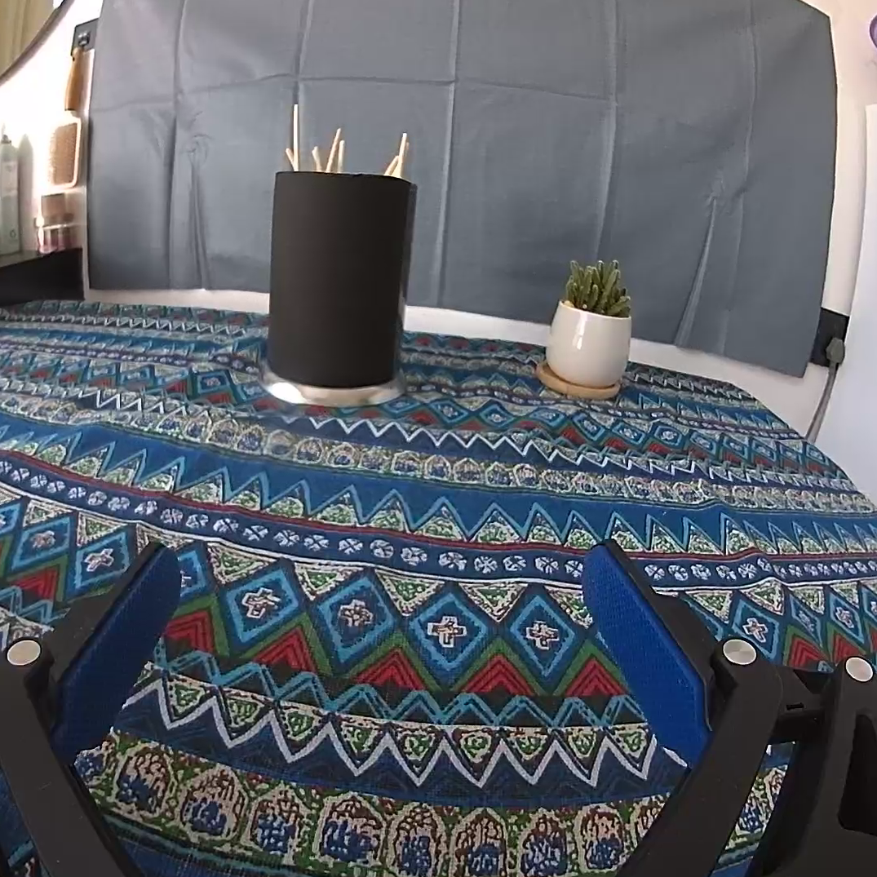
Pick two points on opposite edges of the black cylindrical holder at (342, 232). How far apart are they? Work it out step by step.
Physical span ≈ 9.8 cm
Opposite edges: (270, 284), (405, 293)
Apparent span = sqrt((405 - 270)^2 + (293 - 284)^2) = 135 px
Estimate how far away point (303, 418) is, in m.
0.330
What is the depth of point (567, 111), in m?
0.520
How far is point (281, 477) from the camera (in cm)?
26.5
